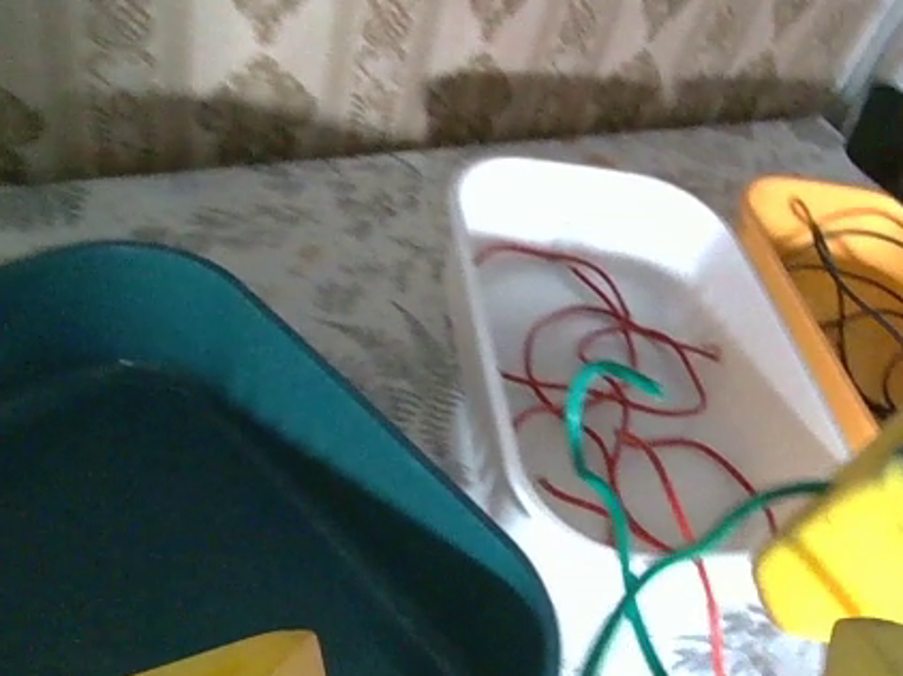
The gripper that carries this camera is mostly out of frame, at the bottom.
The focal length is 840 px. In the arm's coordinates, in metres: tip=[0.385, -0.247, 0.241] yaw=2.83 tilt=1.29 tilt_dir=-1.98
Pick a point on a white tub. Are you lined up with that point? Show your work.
White tub: at (574, 174)
Where the gripper would land if lowered vertically: below the picture
Gap right in the picture ≈ 0.052 m
Gap up in the picture ≈ 0.359 m
Picture right, in the arm's axes = (cos(yaw), sin(yaw)) = (cos(2.83), sin(2.83)) = (-0.952, 0.307)
Picture up, in the arm's axes = (-sin(yaw), cos(yaw)) = (-0.307, -0.952)
Move = gap right * picture right + gap up * picture up = 0.052 * (-0.952, 0.307) + 0.359 * (-0.307, -0.952) = (-0.160, -0.326) m
Target = tip + move = (0.385, -0.247) + (-0.160, -0.326) = (0.225, -0.573) m
Distance to move = sqrt((-0.160)^2 + (-0.326)^2) = 0.363 m
Lined up (within 0.02 m)? 0.363 >= 0.02, so no
